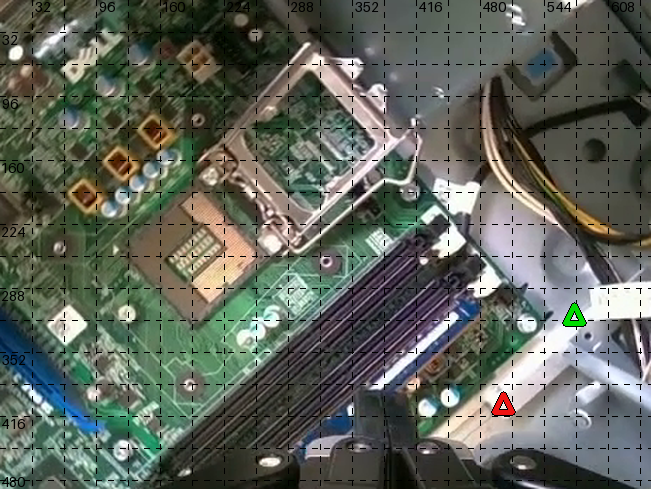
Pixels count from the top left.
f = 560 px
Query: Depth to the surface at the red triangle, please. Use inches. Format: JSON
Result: {"result_in": 9.2}
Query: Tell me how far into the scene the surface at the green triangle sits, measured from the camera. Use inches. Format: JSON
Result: {"result_in": 9.2}
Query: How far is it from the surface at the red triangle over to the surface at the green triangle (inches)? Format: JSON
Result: {"result_in": 1.9}
